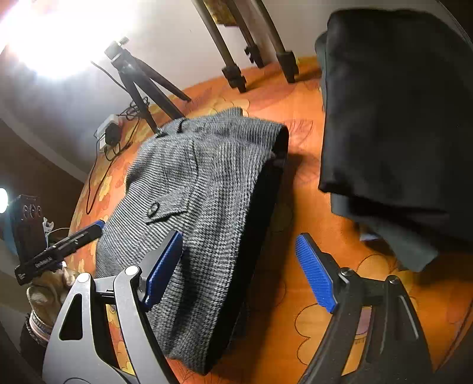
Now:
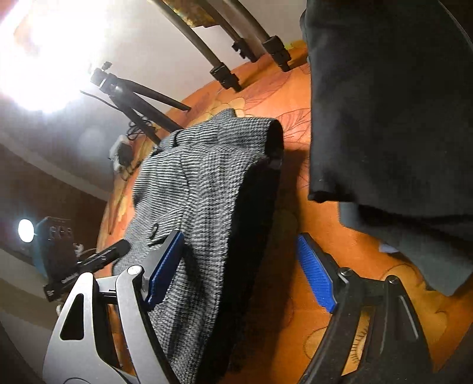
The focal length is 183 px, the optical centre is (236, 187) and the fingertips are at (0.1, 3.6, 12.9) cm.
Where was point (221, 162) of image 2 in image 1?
[237, 153]
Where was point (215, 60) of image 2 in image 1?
[229, 60]
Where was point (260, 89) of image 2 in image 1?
[265, 95]
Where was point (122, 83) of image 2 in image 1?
[135, 61]
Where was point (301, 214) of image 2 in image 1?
[295, 209]
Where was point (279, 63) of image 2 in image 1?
[286, 75]
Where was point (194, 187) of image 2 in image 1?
[205, 171]
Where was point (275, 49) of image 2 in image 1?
[288, 62]
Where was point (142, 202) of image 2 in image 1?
[139, 182]
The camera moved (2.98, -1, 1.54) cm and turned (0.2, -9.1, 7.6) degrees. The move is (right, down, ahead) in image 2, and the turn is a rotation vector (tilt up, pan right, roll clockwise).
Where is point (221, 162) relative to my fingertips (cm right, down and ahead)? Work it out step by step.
Match in image 1: (237, 153)
Lens distortion: small
Corrected for the turn = (237, 153) rotated by (-0.2, 9.1, -7.6) degrees = (262, 151)
Disparity in x = 262 - 221 = 41 px
Pixels from centre = 262 - 236 = 26 px
Depth = (focal length * move right - pixels from centre * move ahead) / disparity = (183 * 2.98 - 26 * 1.54) / 41 = (545.34 - 40.04) / 41 = 505.3 / 41 = 12.3 cm
Right of the camera = (x - centre x) * depth / focal length = (221 - 236) * 12.3 / 183 = -1.0 cm
Down from the camera = (y - centre y) * depth / focal length = (162 - 187) * 12.3 / 183 = -1.7 cm
Offset = (right, down, depth) - fingertips = (-1.0, -1.7, 12.3) - (0.1, 3.6, 12.9) = (-1.1, -5.3, -0.6) cm
If I closed now, would that point be between the fingertips? no
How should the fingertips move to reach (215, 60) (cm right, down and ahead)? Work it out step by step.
Match in image 1: (229, 60)
Lens distortion: large, but it has little effect on this depth
Corrected for the turn = (229, 60) rotated by (-0.2, 9.1, -7.6) degrees = (241, 61)
Disparity in x = 241 - 215 = 26 px
Pixels from centre = 241 - 236 = 5 px
Depth = (focal length * move right - pixels from centre * move ahead) / disparity = (183 * 2.98 - 5 * 1.54) / 26 = (545.34 - 7.7) / 26 = 537.64 / 26 = 20.7 cm
Right of the camera ≈ -2.9 cm
Down from the camera ≈ -17.5 cm
Offset = (right, down, depth) - fingertips = (-2.9, -17.5, 20.7) - (0.1, 3.6, 12.9) = (-3.0, -21.1, 7.8) cm
If I closed now, would that point be between the fingertips? no
